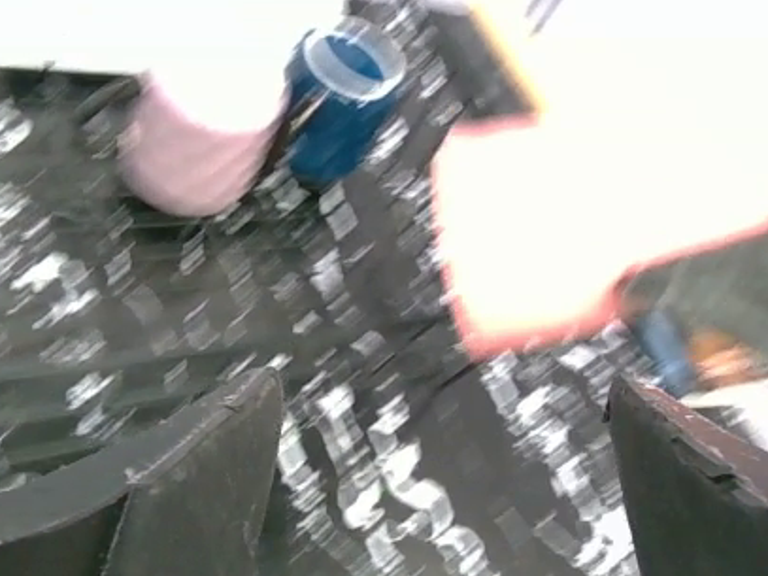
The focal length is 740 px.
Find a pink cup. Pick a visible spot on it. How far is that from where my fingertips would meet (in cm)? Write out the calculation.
Where the fingertips would meet: pixel (448, 397), depth ≈ 14.9 cm
Pink cup: pixel (197, 142), depth ≈ 45.1 cm
Forward = object depth - fingertip depth = 45.1 - 14.9 = 30.2 cm
Right of the fingertips ≈ -15.8 cm
Down from the fingertips ≈ -11.7 cm
Distance = sqrt(forward^2 + right^2 + down^2) = sqrt(30.2^2 + (-15.8)^2 + (-11.7)^2) = 36.0 cm
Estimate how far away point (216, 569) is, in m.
0.111
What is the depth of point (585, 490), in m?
0.580
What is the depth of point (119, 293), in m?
0.470
